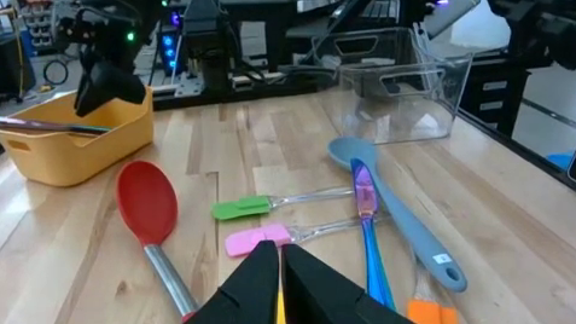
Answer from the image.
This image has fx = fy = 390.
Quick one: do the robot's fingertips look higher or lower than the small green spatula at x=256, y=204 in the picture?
lower

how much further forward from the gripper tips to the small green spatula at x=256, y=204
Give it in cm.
22.7

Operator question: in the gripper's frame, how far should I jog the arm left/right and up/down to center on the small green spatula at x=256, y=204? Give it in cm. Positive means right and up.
[0.2, -7.6]

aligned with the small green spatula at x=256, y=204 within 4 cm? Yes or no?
no

